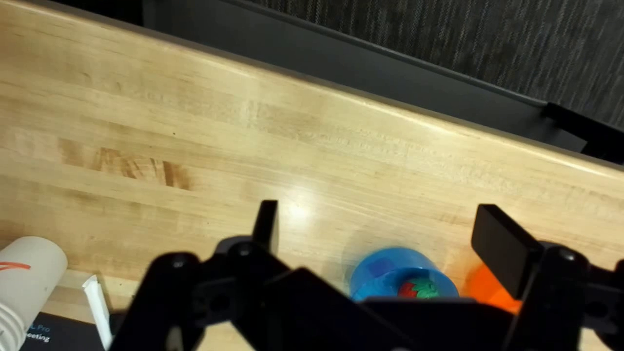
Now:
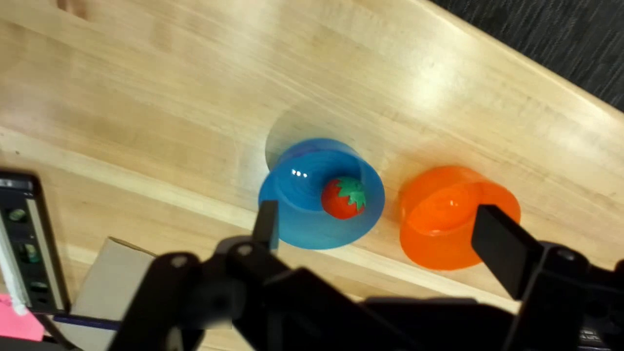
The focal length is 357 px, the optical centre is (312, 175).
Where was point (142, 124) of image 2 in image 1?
hidden
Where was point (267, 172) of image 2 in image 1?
[346, 282]
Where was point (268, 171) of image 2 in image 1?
[346, 281]
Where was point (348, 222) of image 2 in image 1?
hidden
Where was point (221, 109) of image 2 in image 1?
[300, 237]
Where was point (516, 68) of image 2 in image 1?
[556, 166]
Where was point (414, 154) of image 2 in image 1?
hidden
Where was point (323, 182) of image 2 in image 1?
[397, 285]
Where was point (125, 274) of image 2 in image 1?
out of view
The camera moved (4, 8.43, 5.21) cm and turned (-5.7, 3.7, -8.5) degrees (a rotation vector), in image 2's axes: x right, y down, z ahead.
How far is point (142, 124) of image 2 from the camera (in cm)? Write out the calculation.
Match in image 1: hidden, so can't triangulate
Depth by eye: about 33.3 cm
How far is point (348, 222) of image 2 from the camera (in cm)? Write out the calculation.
Match in image 1: hidden, so can't triangulate
Depth by eye: about 37.6 cm
